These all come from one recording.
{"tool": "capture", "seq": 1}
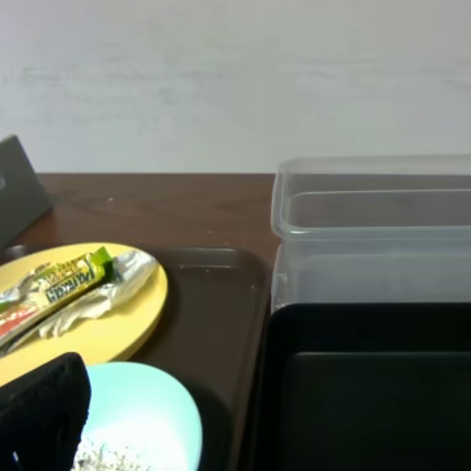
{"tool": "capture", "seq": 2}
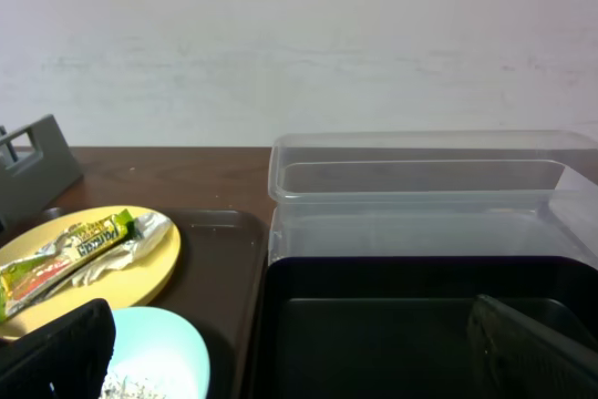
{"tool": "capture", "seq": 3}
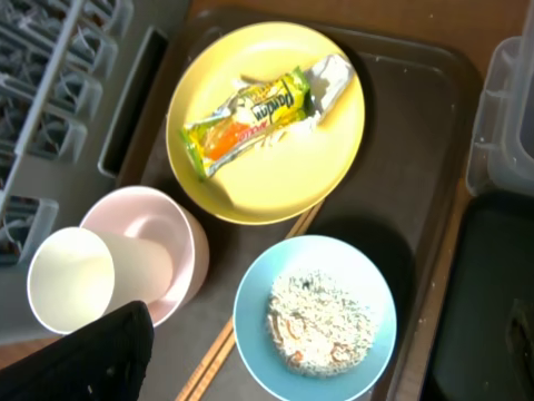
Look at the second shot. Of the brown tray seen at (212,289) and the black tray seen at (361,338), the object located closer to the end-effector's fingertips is the black tray.
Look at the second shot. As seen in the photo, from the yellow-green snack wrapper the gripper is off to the right.
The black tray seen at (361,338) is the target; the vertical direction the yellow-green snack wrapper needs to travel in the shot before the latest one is down.
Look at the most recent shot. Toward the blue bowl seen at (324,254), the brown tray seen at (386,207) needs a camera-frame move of 5.3 cm left, 3.7 cm down and 1.6 cm back.
